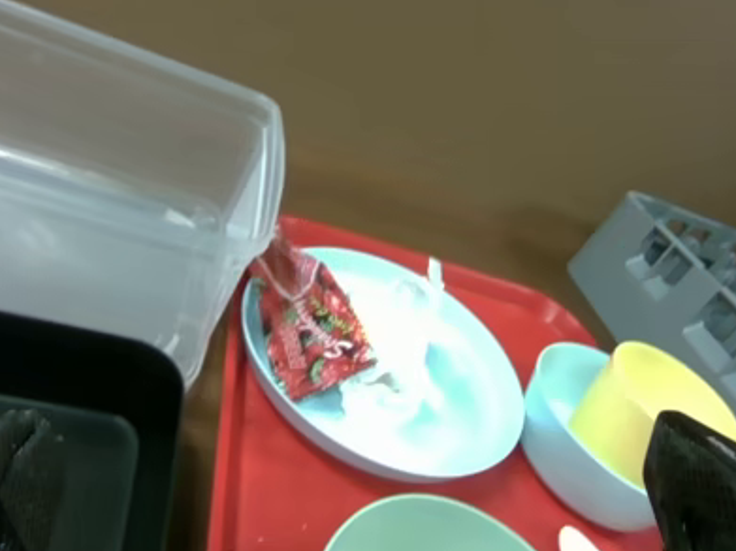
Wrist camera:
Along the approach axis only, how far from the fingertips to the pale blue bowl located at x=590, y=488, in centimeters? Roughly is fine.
16
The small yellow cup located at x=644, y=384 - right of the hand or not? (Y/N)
Y
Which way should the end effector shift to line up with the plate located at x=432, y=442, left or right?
right
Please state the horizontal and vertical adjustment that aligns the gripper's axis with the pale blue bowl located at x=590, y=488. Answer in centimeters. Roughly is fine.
13 to the right / 20 down
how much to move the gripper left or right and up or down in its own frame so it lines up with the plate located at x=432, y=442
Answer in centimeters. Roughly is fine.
4 to the right / 19 down
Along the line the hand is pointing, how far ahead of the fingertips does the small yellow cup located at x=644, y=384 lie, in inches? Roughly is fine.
8
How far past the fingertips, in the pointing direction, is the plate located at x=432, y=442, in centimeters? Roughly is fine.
18
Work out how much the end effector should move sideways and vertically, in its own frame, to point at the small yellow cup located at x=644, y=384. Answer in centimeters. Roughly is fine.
16 to the right / 16 down
